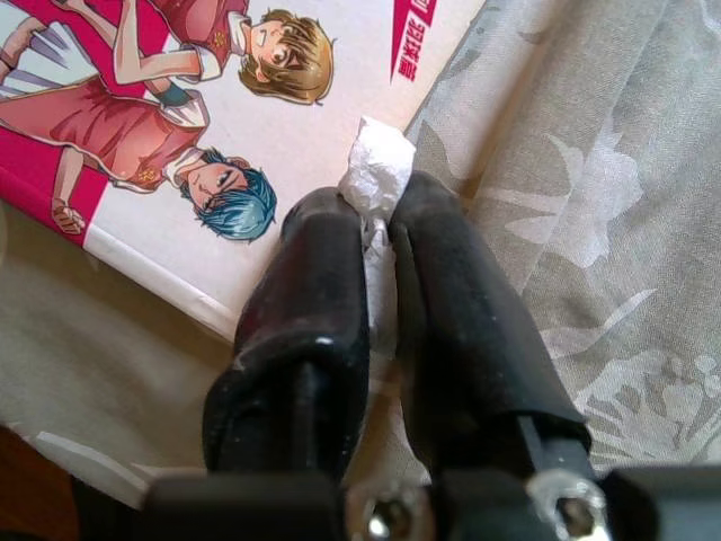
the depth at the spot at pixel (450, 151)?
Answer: ~110 millimetres
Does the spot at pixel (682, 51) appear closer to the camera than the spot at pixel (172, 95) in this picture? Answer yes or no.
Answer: No
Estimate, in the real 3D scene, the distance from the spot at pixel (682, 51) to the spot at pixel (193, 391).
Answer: ~155 millimetres
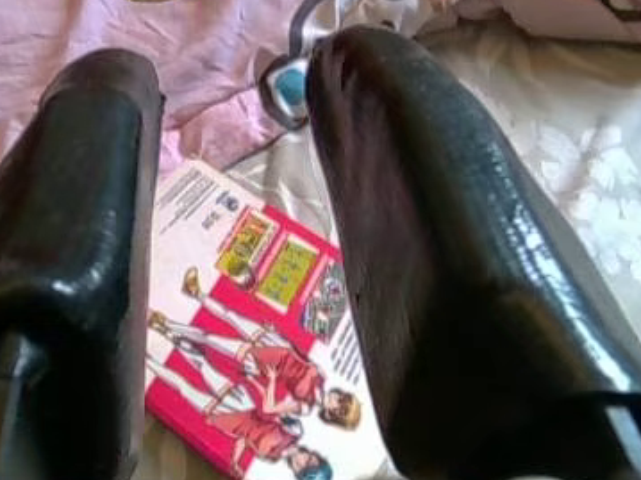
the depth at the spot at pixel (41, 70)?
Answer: ~486 millimetres
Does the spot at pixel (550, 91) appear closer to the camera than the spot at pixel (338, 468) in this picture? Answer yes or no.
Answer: No
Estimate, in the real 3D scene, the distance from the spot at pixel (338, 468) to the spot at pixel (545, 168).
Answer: ~265 millimetres
